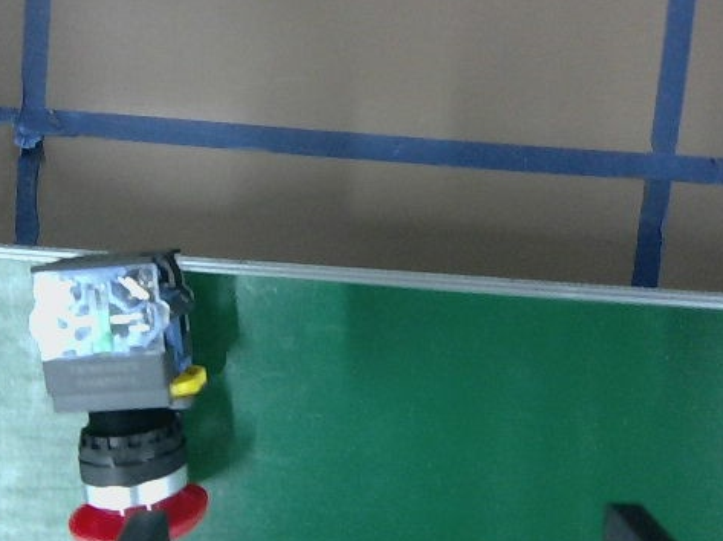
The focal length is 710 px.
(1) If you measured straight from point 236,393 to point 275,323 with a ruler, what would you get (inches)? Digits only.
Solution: 1.0
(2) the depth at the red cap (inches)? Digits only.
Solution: 8.0
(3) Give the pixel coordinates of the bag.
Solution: Not found
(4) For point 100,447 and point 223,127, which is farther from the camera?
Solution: point 223,127
